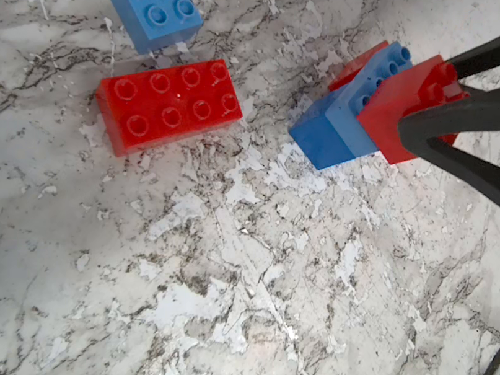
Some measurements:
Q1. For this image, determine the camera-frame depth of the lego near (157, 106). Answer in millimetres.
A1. Somewhere near 198 millimetres.

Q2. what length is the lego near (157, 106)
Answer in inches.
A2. Looks like 2.5 inches.

